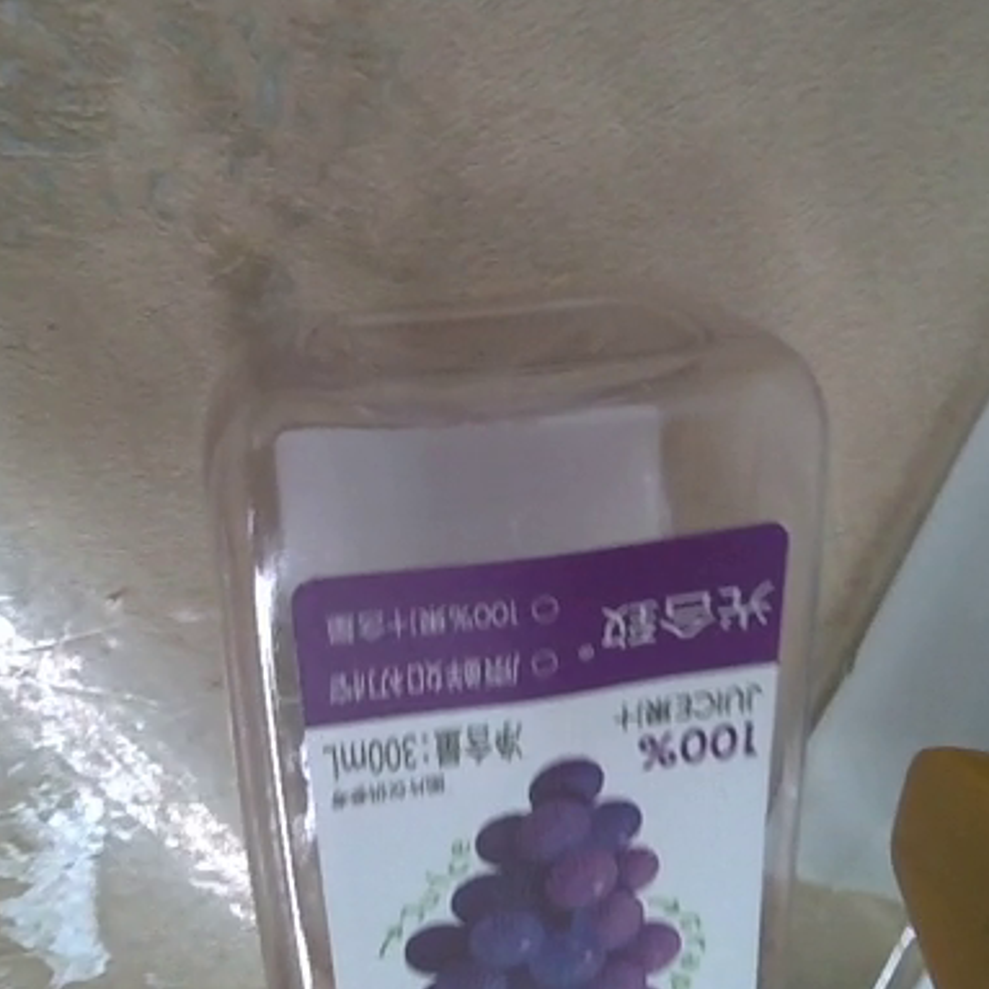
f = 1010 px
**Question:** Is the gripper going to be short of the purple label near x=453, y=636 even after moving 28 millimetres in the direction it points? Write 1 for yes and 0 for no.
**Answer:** 0

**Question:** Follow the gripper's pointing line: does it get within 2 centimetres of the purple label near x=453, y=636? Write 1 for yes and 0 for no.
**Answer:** 1

